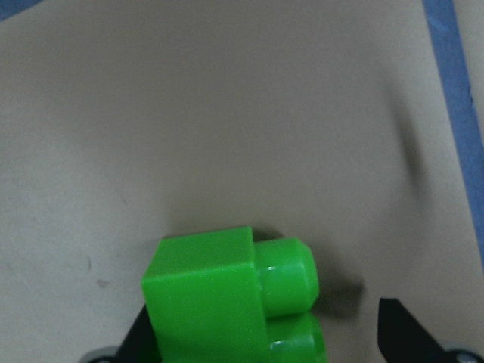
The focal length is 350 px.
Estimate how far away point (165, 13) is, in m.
0.120
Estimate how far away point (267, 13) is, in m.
0.120
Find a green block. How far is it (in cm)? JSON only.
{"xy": [229, 298], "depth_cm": 11.5}
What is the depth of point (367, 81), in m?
0.126
